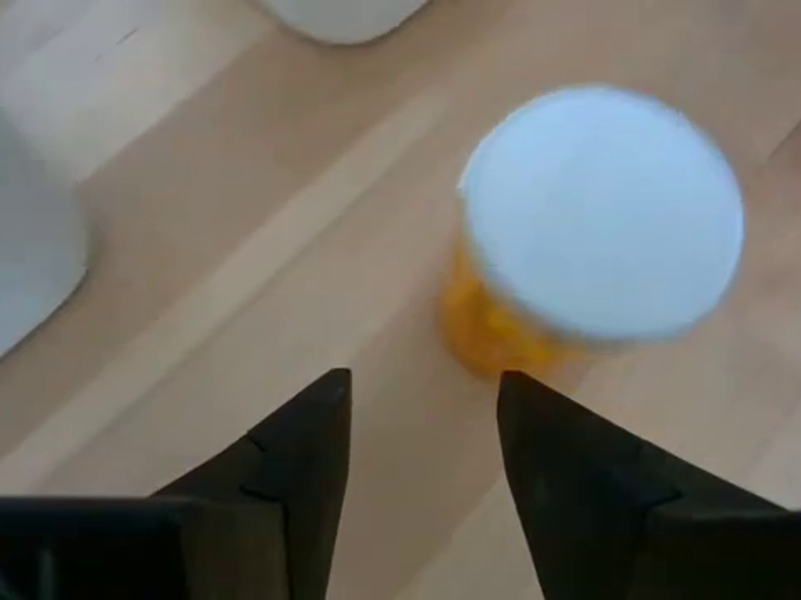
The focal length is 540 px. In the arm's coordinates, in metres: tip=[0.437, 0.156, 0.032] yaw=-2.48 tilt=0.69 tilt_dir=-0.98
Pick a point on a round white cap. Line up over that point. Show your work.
Round white cap: at (593, 225)
Where the gripper would land: (409, 420)
Error right in the image ≈ 0.023 m
Error up in the image ≈ 0.023 m
Image right, in the arm's axes = (cos(yaw), sin(yaw)) = (cos(-2.48), sin(-2.48)) = (-0.789, -0.614)
Image up, in the arm's axes = (-sin(yaw), cos(yaw)) = (0.614, -0.789)
Move = error right × image right + error up × image up = 0.023 × (-0.789, -0.614) + 0.023 × (0.614, -0.789) = (-0.004, -0.032) m
Target = tip + move = (0.437, 0.156) + (-0.004, -0.032) = (0.433, 0.124) m
Distance to move = √((-0.004)² + (-0.032)²) = 0.032 m
Lined up before moving (within 0.02 m)? 0.032 ≥ 0.02, so no
